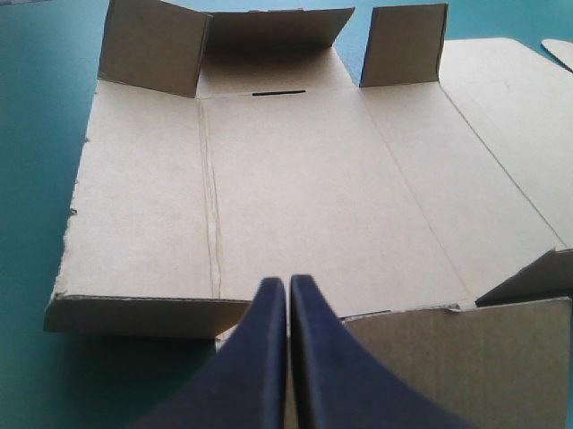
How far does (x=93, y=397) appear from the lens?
0.262 meters

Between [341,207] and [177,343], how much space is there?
16.9 cm

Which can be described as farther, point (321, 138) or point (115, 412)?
point (321, 138)

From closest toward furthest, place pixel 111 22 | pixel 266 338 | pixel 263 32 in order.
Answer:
pixel 266 338
pixel 111 22
pixel 263 32

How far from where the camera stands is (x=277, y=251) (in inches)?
13.39

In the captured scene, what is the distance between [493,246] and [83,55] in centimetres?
49.0

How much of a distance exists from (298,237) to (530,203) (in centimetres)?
20.7

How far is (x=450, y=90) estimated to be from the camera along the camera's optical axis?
0.512m

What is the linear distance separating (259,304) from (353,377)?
0.033m

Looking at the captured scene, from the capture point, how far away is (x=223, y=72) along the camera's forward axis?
52.1cm

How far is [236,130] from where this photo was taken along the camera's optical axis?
0.444m

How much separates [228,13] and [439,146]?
0.874ft

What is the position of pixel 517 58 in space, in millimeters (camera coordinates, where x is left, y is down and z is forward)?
(-301, -172, 573)

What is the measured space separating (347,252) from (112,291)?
170 millimetres

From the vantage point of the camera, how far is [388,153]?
16.87 inches

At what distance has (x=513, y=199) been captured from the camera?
39.0cm

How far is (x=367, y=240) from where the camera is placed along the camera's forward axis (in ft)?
1.151

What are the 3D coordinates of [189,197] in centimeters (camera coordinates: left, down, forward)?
(7.9, 0.4, 37.3)

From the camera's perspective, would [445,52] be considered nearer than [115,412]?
No

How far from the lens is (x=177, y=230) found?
0.344 meters

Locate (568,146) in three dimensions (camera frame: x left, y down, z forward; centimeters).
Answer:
(-28.6, -4.7, 44.8)

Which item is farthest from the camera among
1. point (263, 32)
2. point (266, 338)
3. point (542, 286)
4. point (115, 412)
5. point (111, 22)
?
point (263, 32)

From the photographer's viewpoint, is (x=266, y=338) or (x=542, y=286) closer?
(x=266, y=338)
